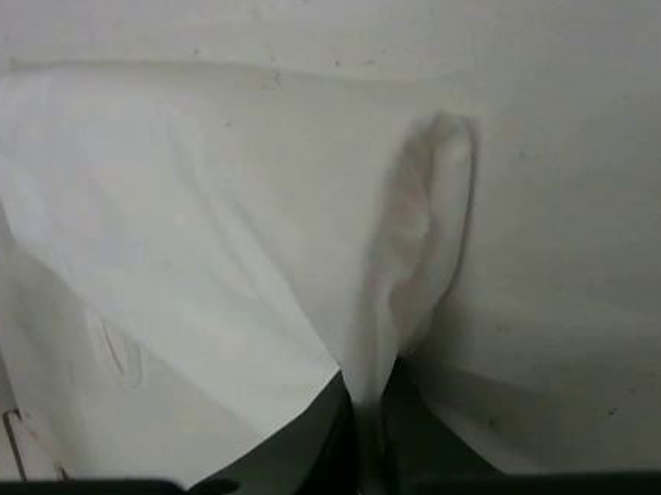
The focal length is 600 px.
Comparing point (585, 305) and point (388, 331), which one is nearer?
point (585, 305)

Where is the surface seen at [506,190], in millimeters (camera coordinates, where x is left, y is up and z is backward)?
(-33, 11, -112)

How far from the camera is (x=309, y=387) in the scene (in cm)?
17.4

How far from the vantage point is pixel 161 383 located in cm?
28.2

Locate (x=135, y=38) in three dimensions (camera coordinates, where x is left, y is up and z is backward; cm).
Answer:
(6.7, 7.2, -22.1)

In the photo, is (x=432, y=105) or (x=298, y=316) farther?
(x=298, y=316)

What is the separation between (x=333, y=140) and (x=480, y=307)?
0.051 metres

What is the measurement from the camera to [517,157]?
10.9 cm

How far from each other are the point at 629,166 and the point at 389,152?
4.8 cm

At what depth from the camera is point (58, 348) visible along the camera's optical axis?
1.407 ft

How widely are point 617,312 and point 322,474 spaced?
5.8cm

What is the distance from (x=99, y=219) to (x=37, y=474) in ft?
1.651

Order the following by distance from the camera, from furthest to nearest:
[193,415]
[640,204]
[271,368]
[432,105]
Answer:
[193,415] → [271,368] → [432,105] → [640,204]

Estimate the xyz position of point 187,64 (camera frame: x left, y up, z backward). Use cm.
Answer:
(4.4, 5.7, -19.6)

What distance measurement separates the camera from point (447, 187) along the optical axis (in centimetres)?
11.8

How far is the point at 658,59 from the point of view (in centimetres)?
8.6

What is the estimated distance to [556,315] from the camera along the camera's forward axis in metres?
0.108

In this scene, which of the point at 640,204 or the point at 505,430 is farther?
the point at 505,430

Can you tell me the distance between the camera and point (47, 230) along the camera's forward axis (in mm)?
329

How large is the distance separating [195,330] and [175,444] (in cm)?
9.3

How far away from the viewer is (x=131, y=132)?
0.721 ft

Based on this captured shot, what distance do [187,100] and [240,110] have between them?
27 millimetres

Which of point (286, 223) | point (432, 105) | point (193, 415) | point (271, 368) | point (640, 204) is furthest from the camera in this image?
point (193, 415)
